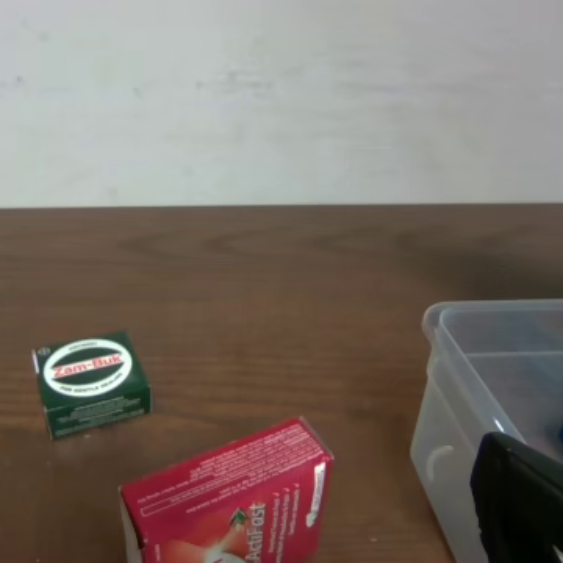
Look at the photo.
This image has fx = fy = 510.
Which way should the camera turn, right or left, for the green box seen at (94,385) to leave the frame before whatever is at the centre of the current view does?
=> Right
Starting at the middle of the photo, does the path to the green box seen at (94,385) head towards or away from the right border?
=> Away from
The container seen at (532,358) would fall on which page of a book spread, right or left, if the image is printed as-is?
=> Right
